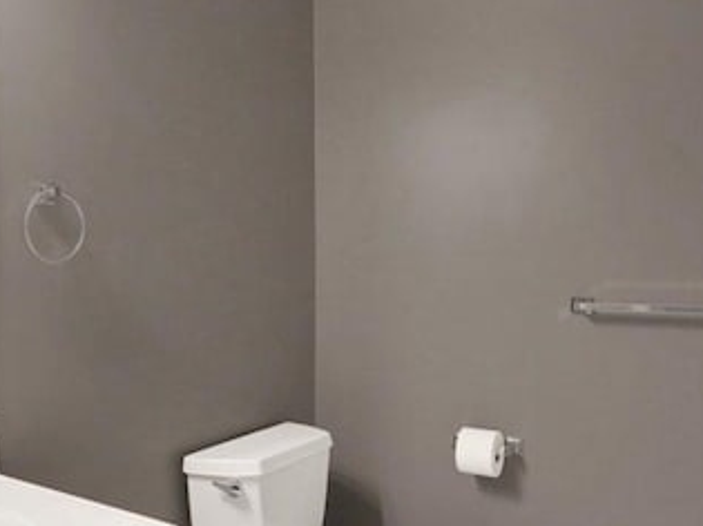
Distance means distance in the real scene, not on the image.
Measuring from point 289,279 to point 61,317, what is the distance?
3.09ft

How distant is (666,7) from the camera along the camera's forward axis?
2068 millimetres

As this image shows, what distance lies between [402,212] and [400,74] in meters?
0.45

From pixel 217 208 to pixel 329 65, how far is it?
2.55 feet

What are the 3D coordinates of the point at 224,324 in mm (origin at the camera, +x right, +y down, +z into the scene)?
(-367, 176, 2035)

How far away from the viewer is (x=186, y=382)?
1.88 m

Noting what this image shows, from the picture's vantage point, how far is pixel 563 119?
2.17m

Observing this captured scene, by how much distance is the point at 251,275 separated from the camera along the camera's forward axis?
7.07 feet

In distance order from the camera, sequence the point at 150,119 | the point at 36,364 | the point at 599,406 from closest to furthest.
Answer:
the point at 36,364 → the point at 150,119 → the point at 599,406

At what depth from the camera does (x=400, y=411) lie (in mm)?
2362

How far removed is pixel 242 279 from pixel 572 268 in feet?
3.11

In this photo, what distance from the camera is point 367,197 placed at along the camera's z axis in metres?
2.43

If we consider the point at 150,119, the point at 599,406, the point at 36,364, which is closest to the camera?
the point at 36,364

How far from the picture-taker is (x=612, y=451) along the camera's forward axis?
2.09 metres

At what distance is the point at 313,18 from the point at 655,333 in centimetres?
149

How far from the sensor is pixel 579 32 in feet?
7.09

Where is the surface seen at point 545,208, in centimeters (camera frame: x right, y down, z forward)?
(55, -16, 218)

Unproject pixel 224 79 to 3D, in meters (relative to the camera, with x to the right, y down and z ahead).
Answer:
(-0.37, -0.53, 2.07)

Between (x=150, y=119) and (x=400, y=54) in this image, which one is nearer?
(x=150, y=119)

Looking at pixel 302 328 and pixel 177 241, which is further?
pixel 302 328

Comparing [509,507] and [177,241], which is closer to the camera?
[177,241]

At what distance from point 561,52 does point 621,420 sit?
1.05m

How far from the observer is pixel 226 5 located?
209 cm
